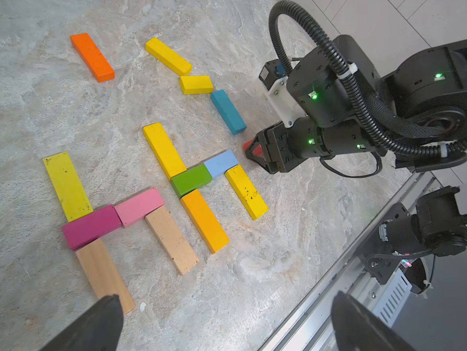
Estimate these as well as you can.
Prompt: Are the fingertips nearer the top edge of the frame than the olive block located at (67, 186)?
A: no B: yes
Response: A

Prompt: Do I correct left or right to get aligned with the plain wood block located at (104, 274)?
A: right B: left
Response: B

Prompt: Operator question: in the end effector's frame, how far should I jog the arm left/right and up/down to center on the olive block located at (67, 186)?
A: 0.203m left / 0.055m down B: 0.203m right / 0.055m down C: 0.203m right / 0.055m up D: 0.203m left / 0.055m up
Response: A

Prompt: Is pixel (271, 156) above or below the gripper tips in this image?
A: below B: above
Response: B

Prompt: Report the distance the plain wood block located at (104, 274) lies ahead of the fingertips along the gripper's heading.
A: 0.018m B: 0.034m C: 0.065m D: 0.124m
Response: D

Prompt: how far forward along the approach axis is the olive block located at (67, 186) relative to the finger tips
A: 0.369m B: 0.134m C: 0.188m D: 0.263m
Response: C

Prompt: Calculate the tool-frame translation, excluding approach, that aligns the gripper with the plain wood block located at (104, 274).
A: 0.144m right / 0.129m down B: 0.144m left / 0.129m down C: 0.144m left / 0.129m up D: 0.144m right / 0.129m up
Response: B

